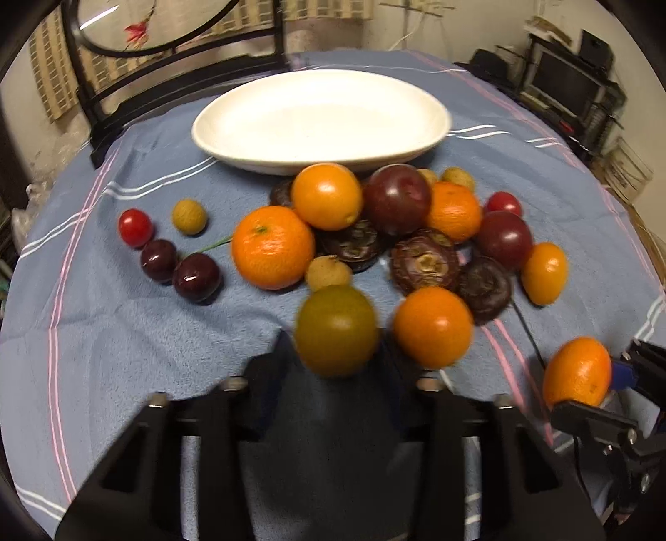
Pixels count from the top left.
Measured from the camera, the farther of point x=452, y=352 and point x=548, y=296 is point x=548, y=296.
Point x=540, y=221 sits 0.158 m from the camera.
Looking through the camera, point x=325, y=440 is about 0.097 m away.
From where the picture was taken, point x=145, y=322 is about 0.124 m away.
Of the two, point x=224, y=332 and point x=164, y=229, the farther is point x=164, y=229.
